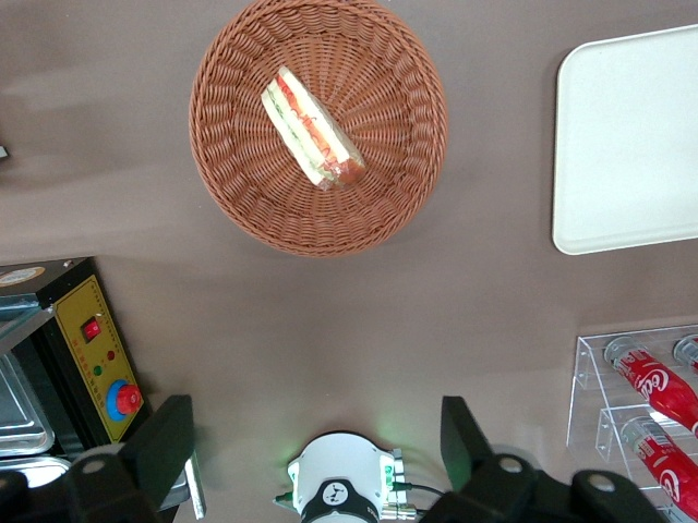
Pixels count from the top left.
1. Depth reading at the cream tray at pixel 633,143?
53.3 cm
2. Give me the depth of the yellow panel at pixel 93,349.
57.0 cm
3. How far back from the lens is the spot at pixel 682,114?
52.0 cm
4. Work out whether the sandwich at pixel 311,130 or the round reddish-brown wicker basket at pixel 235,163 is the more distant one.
The round reddish-brown wicker basket
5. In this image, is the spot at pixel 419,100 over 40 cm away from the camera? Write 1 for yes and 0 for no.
1
